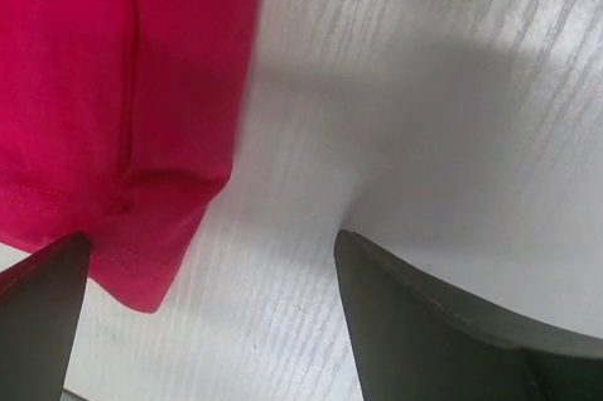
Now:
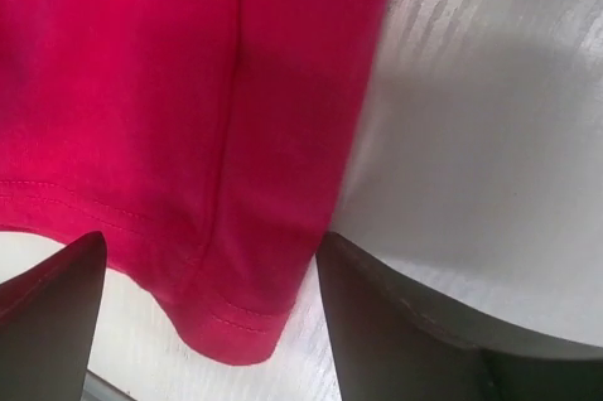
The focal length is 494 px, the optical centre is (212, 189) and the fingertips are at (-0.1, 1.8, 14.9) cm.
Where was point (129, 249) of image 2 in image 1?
[48, 225]
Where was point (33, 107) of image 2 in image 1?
out of view
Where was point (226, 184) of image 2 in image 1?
[136, 160]
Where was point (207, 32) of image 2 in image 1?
[108, 17]
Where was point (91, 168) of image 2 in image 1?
[3, 151]
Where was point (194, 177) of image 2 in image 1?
[106, 151]
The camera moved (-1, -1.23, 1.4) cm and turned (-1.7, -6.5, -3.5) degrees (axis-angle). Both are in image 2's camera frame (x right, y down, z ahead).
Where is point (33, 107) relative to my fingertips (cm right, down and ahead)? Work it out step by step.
In image 1: out of view, so can't triangulate
Depth by eye ~ 16.7 cm
Right of the camera = (x - centre x) * depth / focal length = (33 - 212) * 16.7 / 494 = -6.1 cm
Down from the camera = (y - centre y) * depth / focal length = (107 - 189) * 16.7 / 494 = -2.8 cm
From the fingertips = (right, down, depth) - fingertips = (-6.1, -2.8, 16.7) - (-0.1, 1.8, 14.9) = (-6.0, -4.6, 1.8) cm
Between the fingers? no
